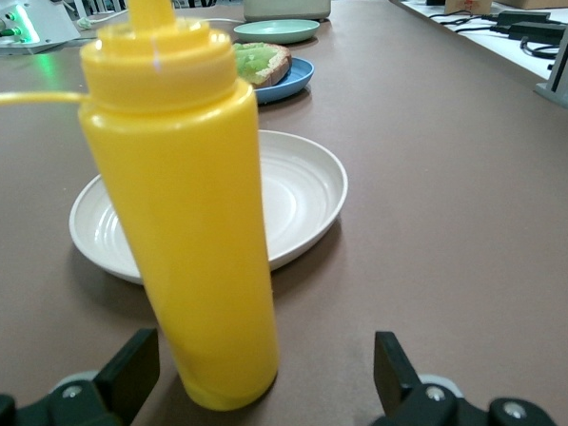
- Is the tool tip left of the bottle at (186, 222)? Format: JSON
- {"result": false}
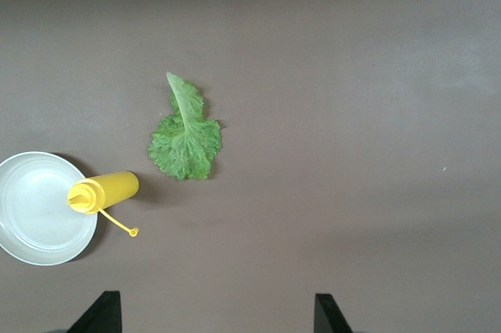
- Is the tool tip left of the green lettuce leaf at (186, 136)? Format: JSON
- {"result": false}
